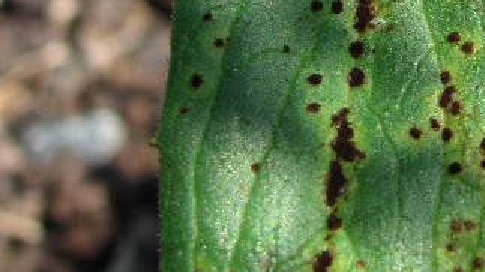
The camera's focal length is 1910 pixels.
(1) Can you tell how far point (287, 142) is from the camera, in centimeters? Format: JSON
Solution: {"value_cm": 18.9}
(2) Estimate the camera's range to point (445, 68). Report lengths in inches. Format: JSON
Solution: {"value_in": 7.5}
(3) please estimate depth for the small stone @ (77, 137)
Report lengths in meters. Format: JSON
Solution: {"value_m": 0.343}
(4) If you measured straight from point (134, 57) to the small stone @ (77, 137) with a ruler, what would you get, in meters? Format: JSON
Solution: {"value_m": 0.018}
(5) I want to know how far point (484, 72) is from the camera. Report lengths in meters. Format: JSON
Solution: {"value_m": 0.190}
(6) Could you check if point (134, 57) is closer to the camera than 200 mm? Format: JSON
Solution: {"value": false}
